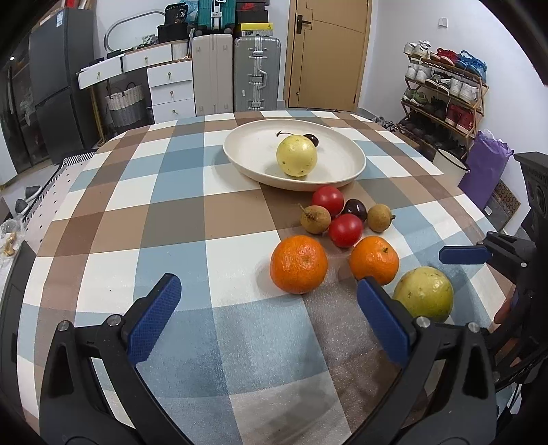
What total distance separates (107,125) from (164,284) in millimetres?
2099

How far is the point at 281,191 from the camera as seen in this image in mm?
241

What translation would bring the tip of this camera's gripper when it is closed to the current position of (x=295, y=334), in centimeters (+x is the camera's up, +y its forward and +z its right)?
(-4.8, -0.3, 1.9)

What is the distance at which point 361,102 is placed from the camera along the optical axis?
2.118 m

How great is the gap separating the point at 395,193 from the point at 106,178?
42.8 centimetres

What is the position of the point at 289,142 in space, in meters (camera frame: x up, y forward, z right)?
(0.081, 0.229, 0.024)

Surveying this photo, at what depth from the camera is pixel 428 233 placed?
201mm

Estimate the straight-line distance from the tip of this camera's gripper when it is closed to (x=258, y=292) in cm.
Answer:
3.2

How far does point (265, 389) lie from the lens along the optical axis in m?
0.097

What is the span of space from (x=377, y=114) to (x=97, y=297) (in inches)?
100.16

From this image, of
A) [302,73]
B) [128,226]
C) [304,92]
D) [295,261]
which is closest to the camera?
[295,261]

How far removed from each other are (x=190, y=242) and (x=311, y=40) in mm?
2278

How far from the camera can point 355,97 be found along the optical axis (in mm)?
2066

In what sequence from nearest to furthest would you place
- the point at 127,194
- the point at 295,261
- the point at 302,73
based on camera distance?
the point at 295,261, the point at 127,194, the point at 302,73

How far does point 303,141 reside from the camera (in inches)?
8.95

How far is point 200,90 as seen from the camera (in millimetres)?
1331

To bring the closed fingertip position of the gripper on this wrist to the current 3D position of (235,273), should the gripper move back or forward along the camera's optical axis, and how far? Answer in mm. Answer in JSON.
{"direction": "forward", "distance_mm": 31}

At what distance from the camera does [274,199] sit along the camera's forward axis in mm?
230

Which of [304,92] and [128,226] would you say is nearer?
[128,226]

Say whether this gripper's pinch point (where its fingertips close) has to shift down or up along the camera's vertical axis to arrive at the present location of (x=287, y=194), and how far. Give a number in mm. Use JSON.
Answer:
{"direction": "up", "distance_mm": 57}

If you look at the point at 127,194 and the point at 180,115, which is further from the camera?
the point at 180,115

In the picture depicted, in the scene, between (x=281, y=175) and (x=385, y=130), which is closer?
(x=281, y=175)

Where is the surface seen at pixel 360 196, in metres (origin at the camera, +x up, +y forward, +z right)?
(0.021, 0.242, 0.114)

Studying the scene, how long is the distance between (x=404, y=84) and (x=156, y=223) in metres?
2.228

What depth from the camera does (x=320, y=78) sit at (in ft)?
6.127

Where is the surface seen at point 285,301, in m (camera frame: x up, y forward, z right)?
(-0.064, 0.146, 0.013)

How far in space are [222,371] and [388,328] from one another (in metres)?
0.102
